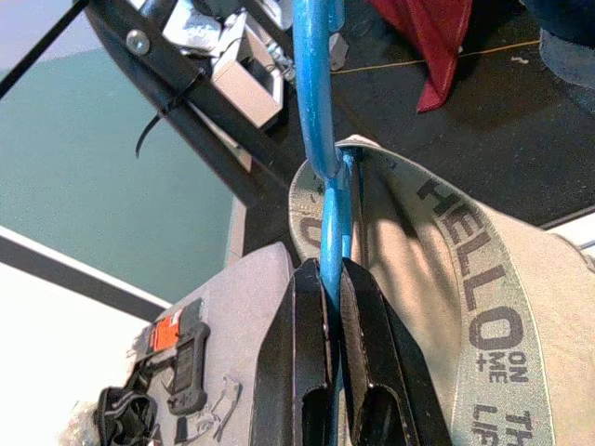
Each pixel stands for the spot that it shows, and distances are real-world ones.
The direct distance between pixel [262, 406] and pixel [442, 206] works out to 0.10 metres.
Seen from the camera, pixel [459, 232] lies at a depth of 0.14 metres.
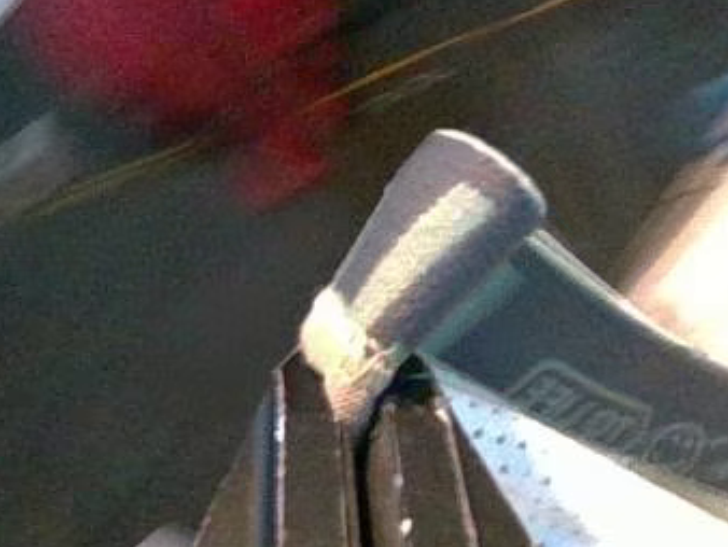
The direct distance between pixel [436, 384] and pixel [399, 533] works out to 0.02 metres.
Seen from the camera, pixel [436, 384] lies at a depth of 0.09 metres.
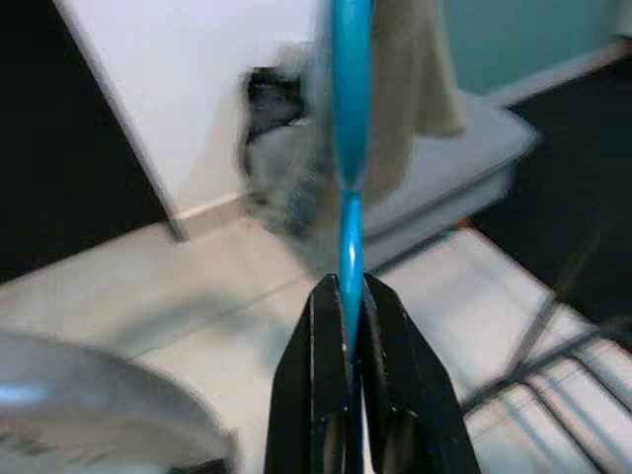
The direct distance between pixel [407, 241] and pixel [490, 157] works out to 0.26 metres.
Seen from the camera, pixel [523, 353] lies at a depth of 0.60 metres.
